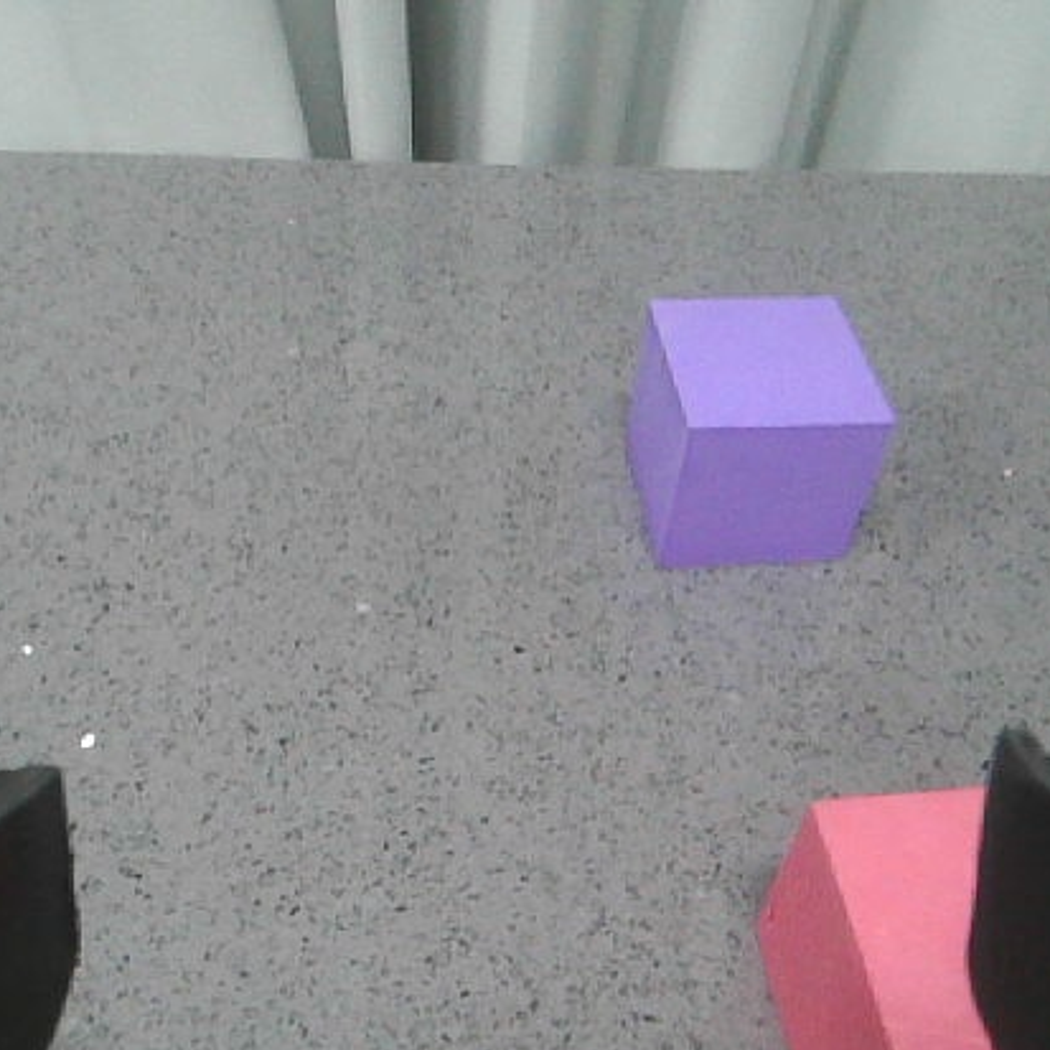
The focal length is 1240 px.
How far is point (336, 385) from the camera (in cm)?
44.5
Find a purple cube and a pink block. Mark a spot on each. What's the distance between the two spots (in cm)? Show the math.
Purple cube: pixel (761, 418), depth ≈ 35.2 cm
Pink block: pixel (868, 908), depth ≈ 25.1 cm
Difference in the image plane ≈ 10.9 cm
Depth difference = 35.2 - 25.1 = 10.1 cm
Straight-line distance = √(difference in the image plane² + depth difference²) = √(10.9² + 10.1²) = 14.9 cm
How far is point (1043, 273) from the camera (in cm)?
52.1
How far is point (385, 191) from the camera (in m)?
0.534
